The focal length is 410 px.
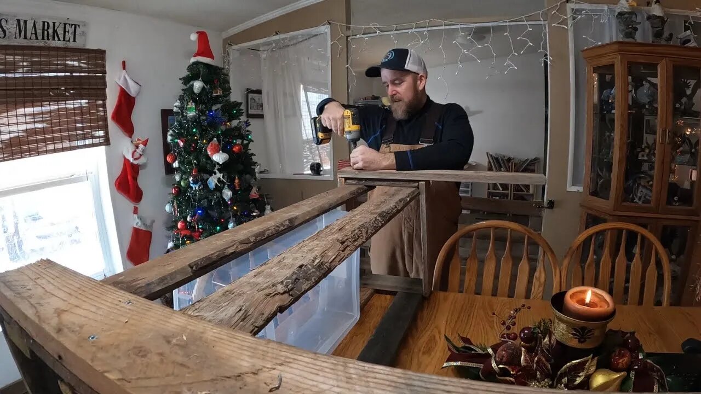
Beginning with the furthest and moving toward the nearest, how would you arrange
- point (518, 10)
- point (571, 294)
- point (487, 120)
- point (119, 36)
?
point (487, 120)
point (518, 10)
point (119, 36)
point (571, 294)

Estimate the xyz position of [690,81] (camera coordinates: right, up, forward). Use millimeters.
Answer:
(1970, 668, 2393)

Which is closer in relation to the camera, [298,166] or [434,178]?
[434,178]

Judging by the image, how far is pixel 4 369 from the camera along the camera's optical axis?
90.7 inches

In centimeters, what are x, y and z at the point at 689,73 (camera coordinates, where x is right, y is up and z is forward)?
(196, 71, 238)

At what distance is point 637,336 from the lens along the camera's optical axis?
1.11m

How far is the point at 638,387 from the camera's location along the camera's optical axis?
0.68 m

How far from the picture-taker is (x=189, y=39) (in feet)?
11.2

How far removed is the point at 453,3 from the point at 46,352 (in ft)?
12.0

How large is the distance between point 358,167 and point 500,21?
2197 mm

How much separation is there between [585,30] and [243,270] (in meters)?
2.87

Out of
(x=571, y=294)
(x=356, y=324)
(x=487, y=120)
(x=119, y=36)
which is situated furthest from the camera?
(x=487, y=120)

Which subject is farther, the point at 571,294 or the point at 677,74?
the point at 677,74

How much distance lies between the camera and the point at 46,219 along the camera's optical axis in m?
2.62

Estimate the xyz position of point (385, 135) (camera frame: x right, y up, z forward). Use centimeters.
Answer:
(17, 29, 195)

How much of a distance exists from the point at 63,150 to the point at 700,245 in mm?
3834

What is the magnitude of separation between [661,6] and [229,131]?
288 centimetres

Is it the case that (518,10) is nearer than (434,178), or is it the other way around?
(434,178)

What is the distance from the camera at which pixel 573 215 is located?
2939 mm

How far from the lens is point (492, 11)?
362 cm

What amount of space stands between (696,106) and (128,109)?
362 centimetres

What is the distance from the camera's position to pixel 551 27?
2.82 m

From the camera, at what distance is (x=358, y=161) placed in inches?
55.0
